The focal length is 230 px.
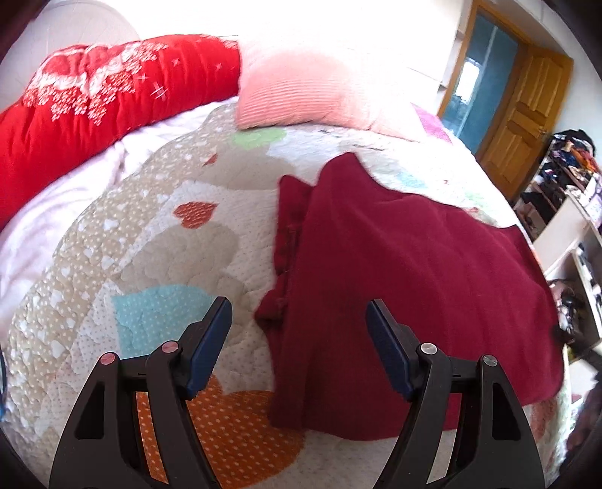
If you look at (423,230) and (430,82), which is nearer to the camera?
(423,230)

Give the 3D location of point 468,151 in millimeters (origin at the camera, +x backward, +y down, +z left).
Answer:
(-608, -337, -604)

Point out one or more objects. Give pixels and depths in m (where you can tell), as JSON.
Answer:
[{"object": "red quilted blanket", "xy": [98, 98]}, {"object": "pink pillow", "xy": [301, 94], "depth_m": 0.327}, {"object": "dark red garment", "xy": [406, 271], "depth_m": 0.164}, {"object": "patchwork quilt", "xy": [150, 240], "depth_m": 0.188}]

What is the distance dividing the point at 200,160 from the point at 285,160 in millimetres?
119

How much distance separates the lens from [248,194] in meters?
0.249

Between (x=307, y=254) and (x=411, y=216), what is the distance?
0.126 m

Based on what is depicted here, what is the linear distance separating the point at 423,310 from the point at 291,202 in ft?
0.461

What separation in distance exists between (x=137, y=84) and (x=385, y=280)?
0.466 meters

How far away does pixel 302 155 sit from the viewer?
0.319 m

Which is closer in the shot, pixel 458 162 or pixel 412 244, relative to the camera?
pixel 412 244

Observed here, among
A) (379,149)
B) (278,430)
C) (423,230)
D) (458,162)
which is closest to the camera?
(278,430)

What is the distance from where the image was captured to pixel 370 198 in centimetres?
21.9

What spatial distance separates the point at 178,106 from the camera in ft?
1.217

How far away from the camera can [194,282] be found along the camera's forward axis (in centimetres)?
17.0

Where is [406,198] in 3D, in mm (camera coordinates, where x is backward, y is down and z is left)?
(-232, -54, -119)

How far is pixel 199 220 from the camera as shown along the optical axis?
21.4cm

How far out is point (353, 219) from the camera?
0.606 ft

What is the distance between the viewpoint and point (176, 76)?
318 mm
